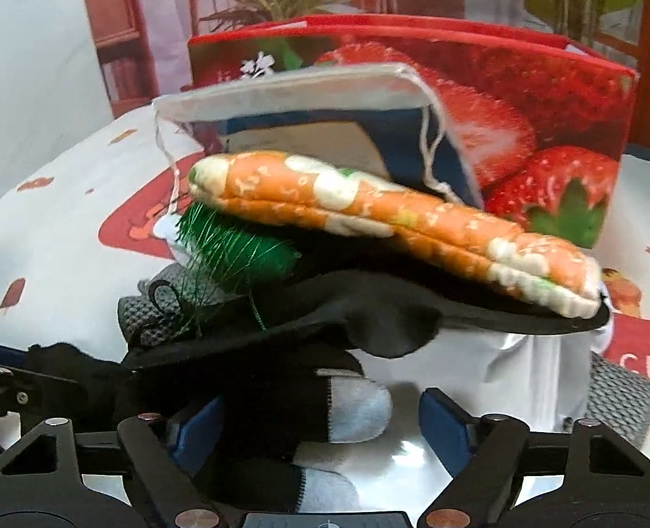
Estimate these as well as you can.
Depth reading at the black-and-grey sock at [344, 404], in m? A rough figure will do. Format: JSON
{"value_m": 0.14}
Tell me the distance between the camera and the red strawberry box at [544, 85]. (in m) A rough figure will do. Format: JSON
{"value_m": 0.20}
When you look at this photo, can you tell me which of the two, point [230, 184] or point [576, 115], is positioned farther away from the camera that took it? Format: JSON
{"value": "point [576, 115]"}
